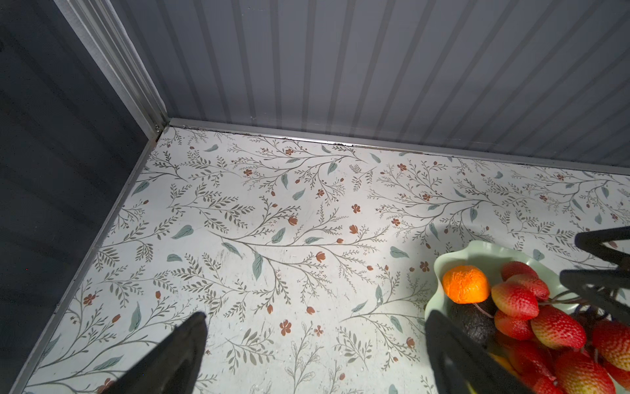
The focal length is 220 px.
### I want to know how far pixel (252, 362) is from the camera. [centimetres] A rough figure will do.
~28 cm.

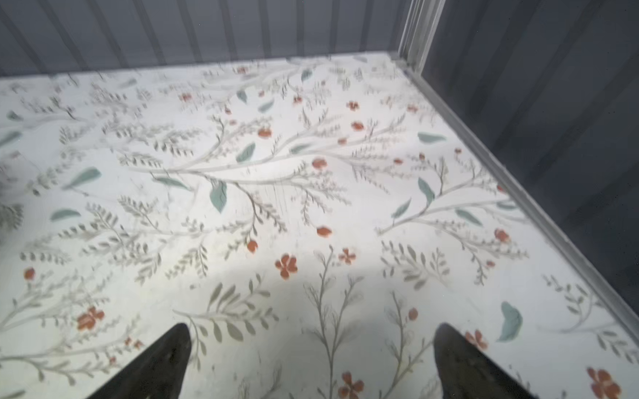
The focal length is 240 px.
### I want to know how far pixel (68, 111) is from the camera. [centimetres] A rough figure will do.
~28 cm.

